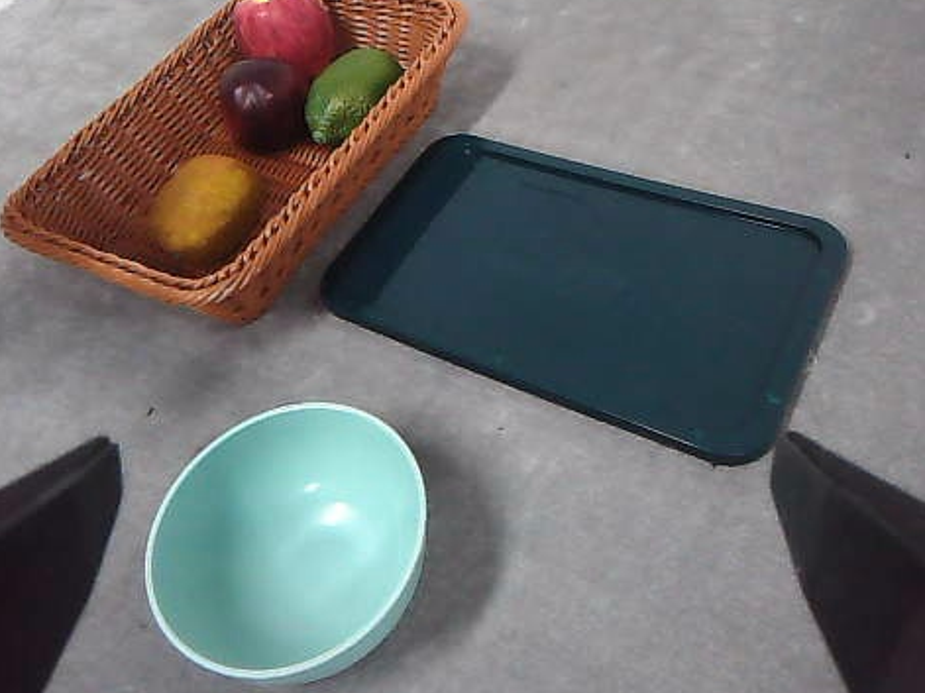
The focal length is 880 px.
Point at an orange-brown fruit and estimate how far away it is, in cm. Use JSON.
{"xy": [205, 211], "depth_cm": 52.1}
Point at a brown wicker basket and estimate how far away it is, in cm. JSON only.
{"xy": [97, 185], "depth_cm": 58.2}
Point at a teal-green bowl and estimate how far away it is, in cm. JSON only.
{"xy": [287, 542], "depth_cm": 41.6}
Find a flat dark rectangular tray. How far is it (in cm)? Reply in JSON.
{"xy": [588, 293], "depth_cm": 48.8}
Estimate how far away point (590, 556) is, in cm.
39.3
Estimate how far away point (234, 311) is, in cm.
50.0
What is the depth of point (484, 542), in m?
0.408
